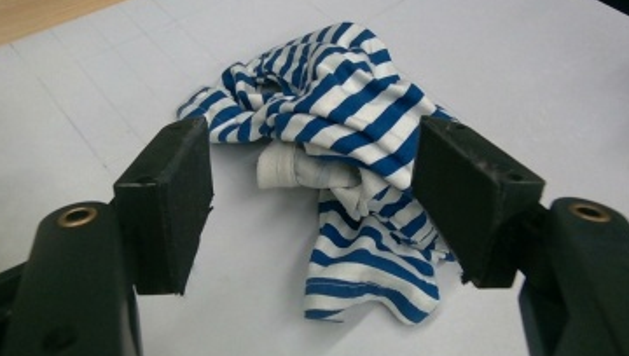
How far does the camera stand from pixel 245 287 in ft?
0.72

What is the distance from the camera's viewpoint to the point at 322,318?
0.21m

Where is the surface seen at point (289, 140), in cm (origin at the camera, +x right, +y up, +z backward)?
(-1.4, 2.0, -20.2)

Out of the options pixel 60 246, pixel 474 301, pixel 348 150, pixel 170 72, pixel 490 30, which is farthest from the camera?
pixel 490 30

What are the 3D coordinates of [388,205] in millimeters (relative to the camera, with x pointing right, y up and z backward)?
(41, -15, -214)

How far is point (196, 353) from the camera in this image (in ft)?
0.66

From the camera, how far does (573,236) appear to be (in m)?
0.07

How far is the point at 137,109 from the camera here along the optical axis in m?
0.27

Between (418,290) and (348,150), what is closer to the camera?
(348,150)

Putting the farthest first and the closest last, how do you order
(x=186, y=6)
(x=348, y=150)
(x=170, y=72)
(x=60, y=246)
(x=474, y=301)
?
(x=186, y=6), (x=170, y=72), (x=474, y=301), (x=348, y=150), (x=60, y=246)

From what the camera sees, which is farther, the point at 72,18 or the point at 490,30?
the point at 490,30

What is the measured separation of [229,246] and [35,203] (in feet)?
0.41

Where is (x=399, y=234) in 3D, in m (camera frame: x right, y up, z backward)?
(0.050, -0.034, -0.231)

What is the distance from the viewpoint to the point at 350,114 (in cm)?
19.6

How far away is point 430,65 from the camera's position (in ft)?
1.13

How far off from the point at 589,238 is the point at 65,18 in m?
0.40

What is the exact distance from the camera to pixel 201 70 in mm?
302

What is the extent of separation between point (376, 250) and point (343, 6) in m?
0.26

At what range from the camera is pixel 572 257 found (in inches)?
2.59

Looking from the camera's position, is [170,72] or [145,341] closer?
[145,341]

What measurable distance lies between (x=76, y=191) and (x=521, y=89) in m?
0.36

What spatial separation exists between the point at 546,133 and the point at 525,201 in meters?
0.29
